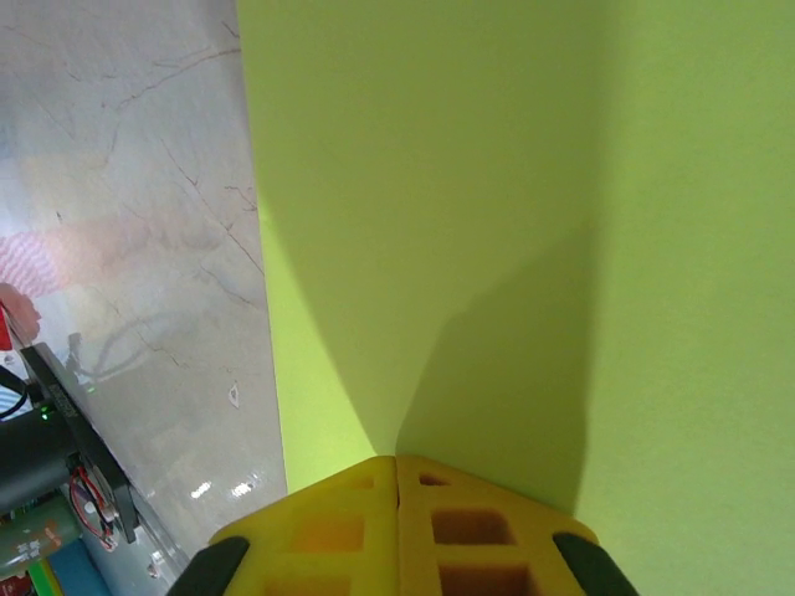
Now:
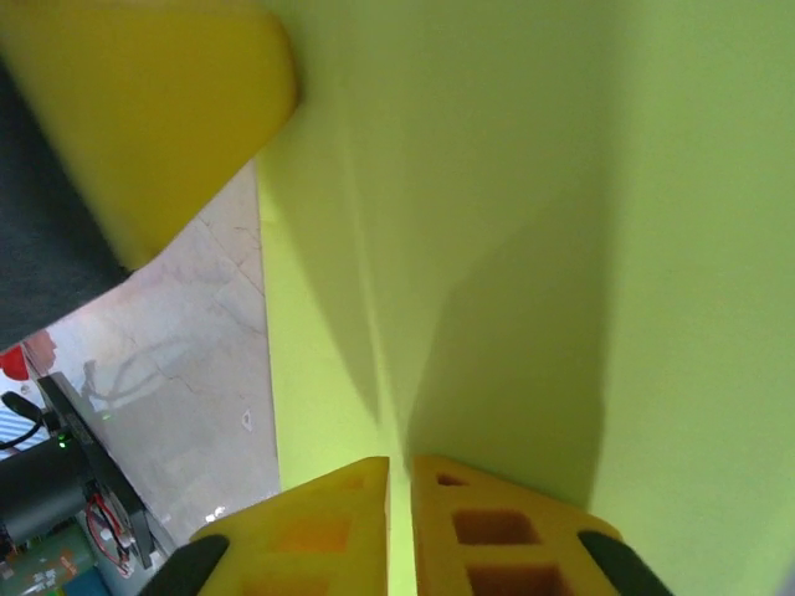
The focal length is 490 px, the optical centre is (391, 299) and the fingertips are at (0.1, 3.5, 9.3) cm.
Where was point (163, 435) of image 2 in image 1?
[148, 409]
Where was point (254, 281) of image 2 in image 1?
[244, 246]
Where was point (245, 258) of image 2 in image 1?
[235, 221]
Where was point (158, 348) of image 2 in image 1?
[142, 318]
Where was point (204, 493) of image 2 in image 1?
[189, 469]
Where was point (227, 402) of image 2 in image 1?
[214, 377]
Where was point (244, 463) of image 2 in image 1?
[230, 440]
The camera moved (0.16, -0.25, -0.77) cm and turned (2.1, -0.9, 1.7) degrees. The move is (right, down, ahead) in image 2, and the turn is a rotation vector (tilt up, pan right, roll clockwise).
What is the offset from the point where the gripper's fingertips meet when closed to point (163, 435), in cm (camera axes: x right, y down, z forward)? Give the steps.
In image 1: (148, 409)
Lens distortion: small
Without the rotation = (148, 409) rotated by (-2.1, 0.9, -1.7) degrees = (159, 434)
Parallax in x = 159 − 163 = -4 px, too small to triangulate
Depth by eye ≈ 22.1 cm
Right of the camera = (x − centre x) × depth / focal length = (163 − 391) × 22.1 / 490 = -10.3 cm
Down from the camera = (y − centre y) × depth / focal length = (435 − 299) × 22.1 / 490 = 6.1 cm
Offset = (right, down, depth) − fingertips = (-10.3, 6.1, 22.1) − (0.1, 3.5, 9.3) = (-10.4, 2.6, 12.8) cm
Would closing now pinch that exact spot? no
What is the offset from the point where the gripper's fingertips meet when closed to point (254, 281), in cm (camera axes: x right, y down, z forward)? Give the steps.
In image 1: (244, 246)
Lens distortion: small
Without the rotation = (244, 246) rotated by (-2.1, 0.9, -1.7) degrees = (252, 269)
Parallax in y = 269 − 281 = -12 px
Pixels from centre = 269 − 299 = -30 px
Depth = (focal length × move down − pixels from centre × move ahead) / parallax = (490 × (-0.25) − (-30) × (-0.77)) / (-12) = (-122.5 − 23.1) / (-12) = -145.6 / (-12) = 12.1 cm
Right of the camera = (x − centre x) × depth / focal length = (254 − 391) × 12.1 / 490 = -3.4 cm
Down from the camera = (y − centre y) × depth / focal length = (281 − 299) × 12.1 / 490 = -0.4 cm
Offset = (right, down, depth) − fingertips = (-3.4, -0.4, 12.1) − (0.1, 3.5, 9.3) = (-3.5, -3.9, 2.8) cm
Would closing now pinch that exact spot? no
